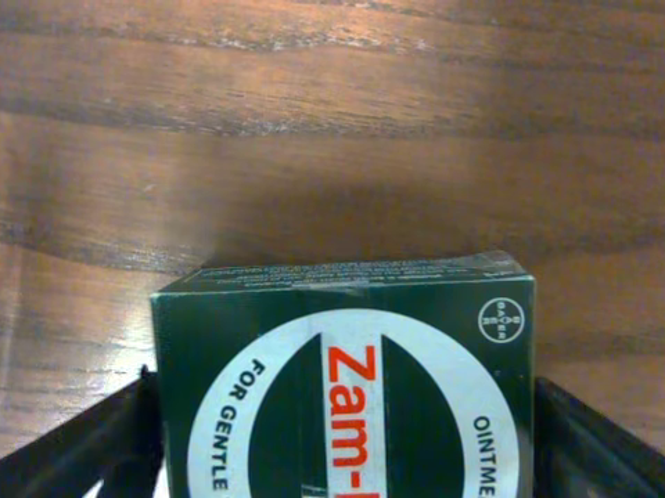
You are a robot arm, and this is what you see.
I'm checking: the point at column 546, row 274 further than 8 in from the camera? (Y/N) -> N
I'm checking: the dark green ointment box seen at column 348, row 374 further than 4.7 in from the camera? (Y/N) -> N
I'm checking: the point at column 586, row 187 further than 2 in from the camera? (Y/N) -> Y
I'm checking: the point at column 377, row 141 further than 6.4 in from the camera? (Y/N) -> N
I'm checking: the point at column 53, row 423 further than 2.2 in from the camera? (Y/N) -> Y
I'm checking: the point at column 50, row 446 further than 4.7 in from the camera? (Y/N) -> N
